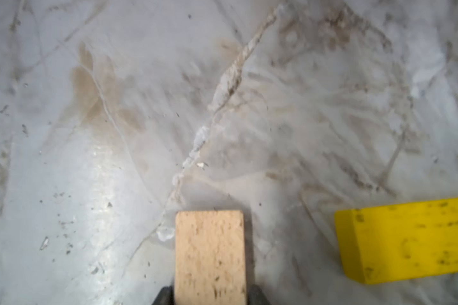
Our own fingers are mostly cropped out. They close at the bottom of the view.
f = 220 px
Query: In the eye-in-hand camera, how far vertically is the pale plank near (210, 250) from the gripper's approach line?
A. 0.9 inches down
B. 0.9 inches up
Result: B
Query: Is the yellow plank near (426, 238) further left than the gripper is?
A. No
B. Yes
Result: A
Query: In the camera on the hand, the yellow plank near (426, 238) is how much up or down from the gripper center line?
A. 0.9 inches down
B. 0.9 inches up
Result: B
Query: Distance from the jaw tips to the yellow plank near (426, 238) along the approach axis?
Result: 0.4 inches
